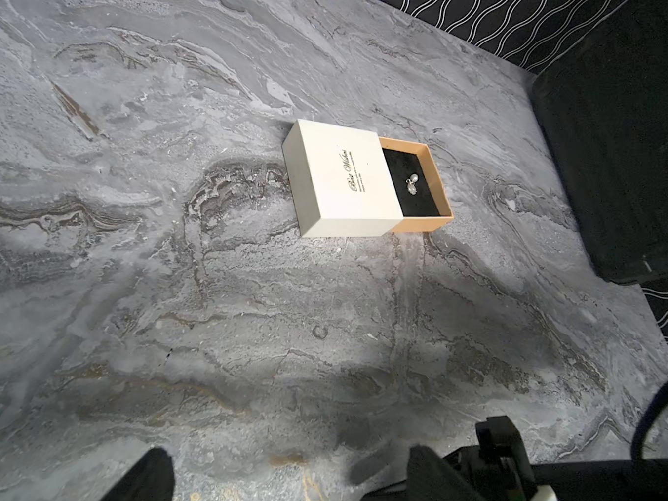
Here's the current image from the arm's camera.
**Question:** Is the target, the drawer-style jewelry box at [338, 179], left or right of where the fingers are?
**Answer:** Right.

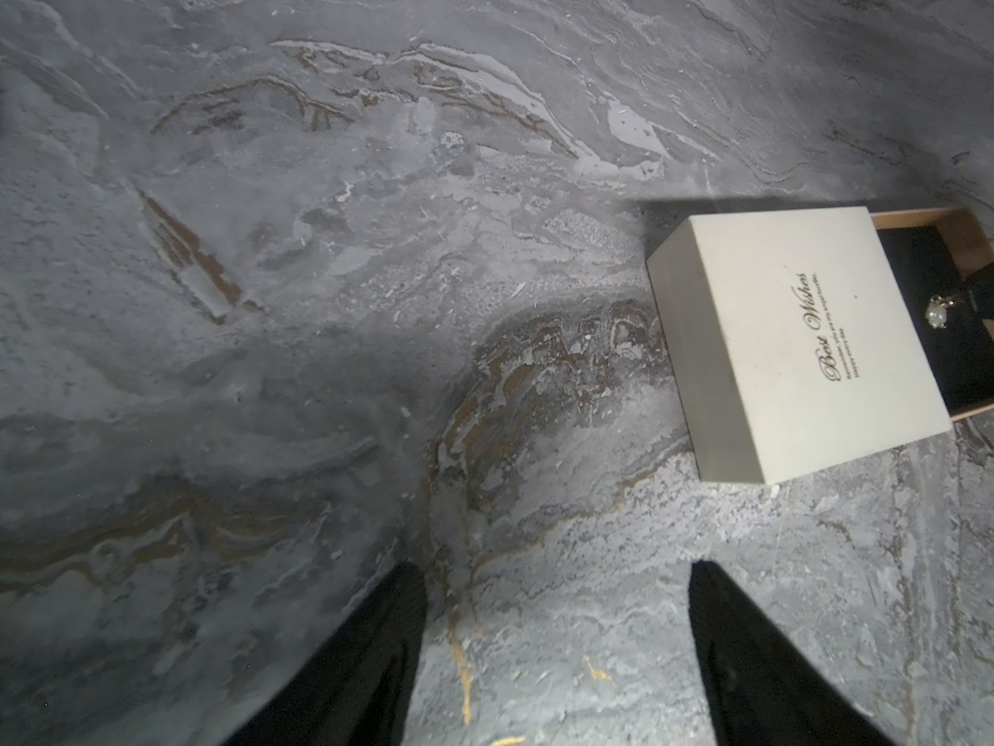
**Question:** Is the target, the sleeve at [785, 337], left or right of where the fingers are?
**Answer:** Right.

